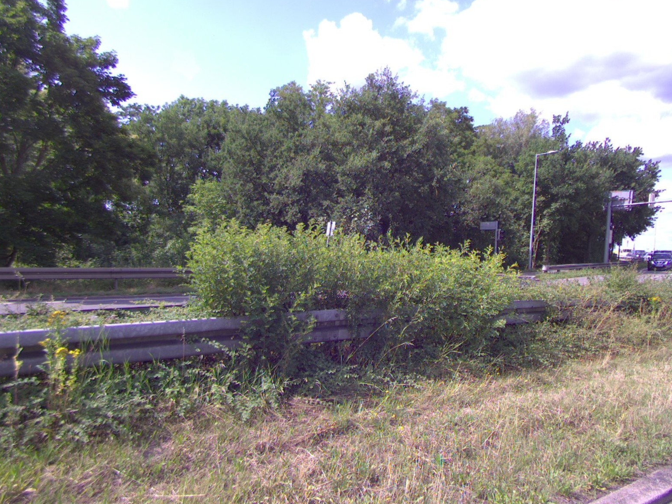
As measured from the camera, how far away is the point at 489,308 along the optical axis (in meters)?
4.84

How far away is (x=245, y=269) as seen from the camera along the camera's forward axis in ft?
11.6

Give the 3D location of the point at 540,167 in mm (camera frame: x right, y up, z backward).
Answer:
(15599, 6228, -32716)

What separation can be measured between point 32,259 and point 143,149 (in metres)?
5.21

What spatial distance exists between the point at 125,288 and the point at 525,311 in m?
11.3

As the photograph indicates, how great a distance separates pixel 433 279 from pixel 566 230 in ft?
145

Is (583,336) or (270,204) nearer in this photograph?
(583,336)

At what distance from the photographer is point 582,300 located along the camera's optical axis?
6.28 meters

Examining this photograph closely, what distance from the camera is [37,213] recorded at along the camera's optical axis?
1403cm

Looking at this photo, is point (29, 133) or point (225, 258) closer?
point (225, 258)

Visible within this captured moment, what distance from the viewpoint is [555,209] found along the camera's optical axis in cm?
3407

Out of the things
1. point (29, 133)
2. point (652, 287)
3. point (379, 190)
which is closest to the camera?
point (652, 287)

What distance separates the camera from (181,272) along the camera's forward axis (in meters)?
3.57

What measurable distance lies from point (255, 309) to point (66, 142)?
13015 mm

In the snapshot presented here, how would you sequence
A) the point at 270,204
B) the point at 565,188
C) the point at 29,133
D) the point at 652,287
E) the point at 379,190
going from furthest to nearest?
the point at 565,188, the point at 270,204, the point at 379,190, the point at 29,133, the point at 652,287

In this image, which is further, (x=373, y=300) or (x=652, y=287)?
(x=652, y=287)

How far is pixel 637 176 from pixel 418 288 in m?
48.4

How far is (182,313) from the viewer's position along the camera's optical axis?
3.71 meters

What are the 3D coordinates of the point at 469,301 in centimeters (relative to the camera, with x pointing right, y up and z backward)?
(142, -50, -452)

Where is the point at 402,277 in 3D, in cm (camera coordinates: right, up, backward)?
(71, -26, -454)

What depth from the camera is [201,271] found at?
357 centimetres

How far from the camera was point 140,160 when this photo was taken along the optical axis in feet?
52.5

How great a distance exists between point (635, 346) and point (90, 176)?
51.4 ft
